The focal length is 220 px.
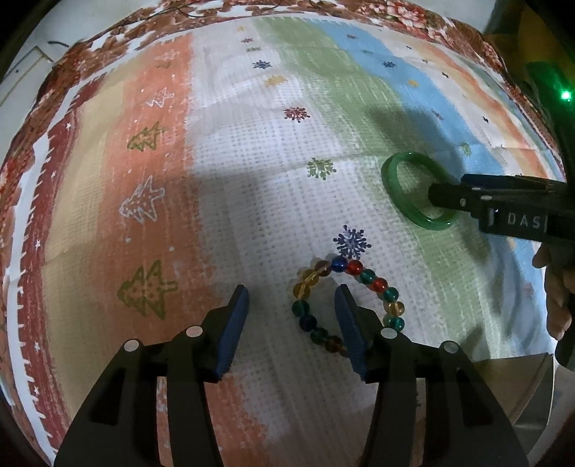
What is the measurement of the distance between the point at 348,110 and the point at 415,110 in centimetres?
9.4

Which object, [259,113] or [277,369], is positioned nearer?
[277,369]

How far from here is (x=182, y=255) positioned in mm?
123

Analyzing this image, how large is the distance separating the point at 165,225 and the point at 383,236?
0.144 metres

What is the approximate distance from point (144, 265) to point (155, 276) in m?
0.012

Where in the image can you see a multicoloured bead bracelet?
(316, 276)

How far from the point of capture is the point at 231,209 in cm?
13.6

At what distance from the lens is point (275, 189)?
14.3 cm

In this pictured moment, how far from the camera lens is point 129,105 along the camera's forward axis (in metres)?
0.171

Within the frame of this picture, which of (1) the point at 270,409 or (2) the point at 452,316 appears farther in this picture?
(2) the point at 452,316

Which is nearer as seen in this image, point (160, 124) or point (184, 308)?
point (184, 308)

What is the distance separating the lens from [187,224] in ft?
0.428

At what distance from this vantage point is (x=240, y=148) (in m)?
0.152

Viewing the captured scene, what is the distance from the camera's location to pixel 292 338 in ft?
0.363

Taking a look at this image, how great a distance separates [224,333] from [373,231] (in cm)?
10.8

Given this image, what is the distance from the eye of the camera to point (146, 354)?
0.208ft

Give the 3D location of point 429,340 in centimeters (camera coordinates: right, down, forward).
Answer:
(9.2, 6.8, 11.4)

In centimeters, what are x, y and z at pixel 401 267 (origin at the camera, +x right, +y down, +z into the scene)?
(7.2, 2.0, 13.0)

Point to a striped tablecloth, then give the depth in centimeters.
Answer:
(251, 187), 14.2 centimeters
